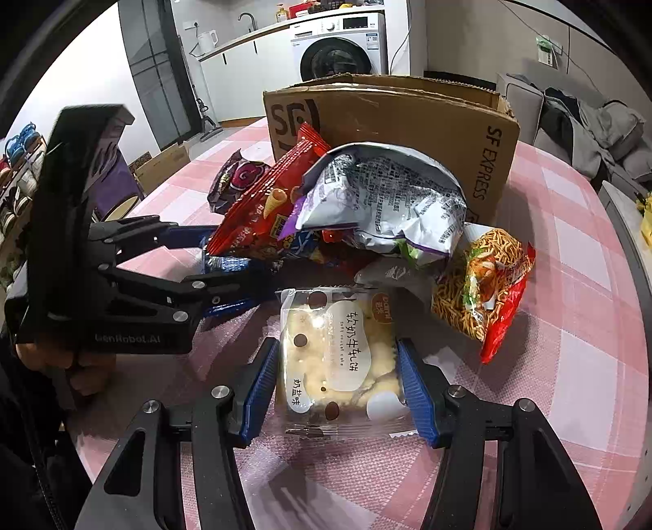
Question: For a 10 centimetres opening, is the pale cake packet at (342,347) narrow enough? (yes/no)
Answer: yes

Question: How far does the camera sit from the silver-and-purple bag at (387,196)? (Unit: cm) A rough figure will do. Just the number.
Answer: 11

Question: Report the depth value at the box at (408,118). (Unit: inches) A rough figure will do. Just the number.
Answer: 6

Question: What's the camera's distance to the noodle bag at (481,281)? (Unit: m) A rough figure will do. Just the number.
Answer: 0.10

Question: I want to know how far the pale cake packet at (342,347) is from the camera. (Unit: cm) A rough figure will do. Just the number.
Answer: 11

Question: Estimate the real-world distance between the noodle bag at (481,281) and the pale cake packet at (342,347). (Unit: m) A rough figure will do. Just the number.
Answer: 0.07

